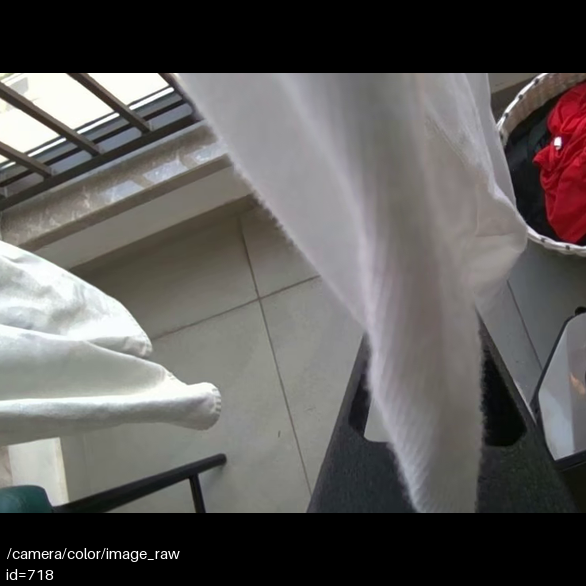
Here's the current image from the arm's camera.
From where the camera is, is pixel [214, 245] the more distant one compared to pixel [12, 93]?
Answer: Yes.
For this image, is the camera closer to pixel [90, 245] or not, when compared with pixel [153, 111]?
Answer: No.
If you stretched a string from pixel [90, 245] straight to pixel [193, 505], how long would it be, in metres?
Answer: 0.75 meters.
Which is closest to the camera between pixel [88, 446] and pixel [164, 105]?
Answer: Pixel [164, 105].
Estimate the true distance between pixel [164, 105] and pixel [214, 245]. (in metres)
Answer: 0.40 meters.
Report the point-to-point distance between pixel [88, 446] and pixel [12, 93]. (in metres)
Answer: 0.94 meters.
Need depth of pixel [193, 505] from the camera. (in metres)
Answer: 1.39 meters.
